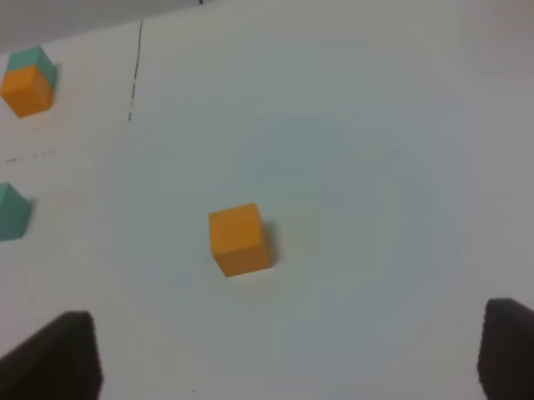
**is the loose orange cube on the gripper's right side
(a) Yes
(b) No**
b

**Is the loose orange cube beyond where the jaws end up after a 16 cm advance along their pointing direction?
(a) No
(b) Yes**
b

